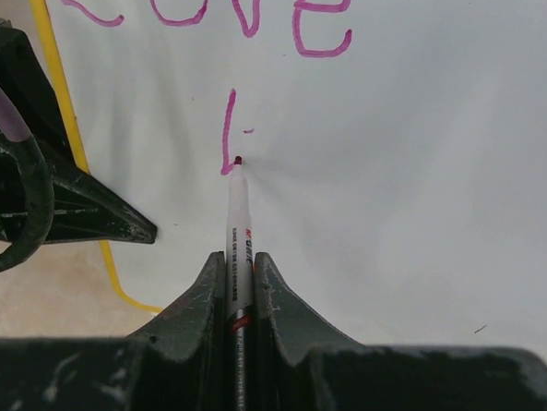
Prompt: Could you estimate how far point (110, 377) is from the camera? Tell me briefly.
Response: Roughly 30 millimetres.

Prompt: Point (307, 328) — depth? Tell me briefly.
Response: 77 millimetres.

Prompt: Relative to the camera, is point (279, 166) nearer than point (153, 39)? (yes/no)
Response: No

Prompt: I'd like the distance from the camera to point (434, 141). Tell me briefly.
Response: Estimated at 170 millimetres.

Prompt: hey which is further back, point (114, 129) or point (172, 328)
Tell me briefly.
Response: point (114, 129)

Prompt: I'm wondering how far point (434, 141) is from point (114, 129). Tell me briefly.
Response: Estimated: 144 millimetres.

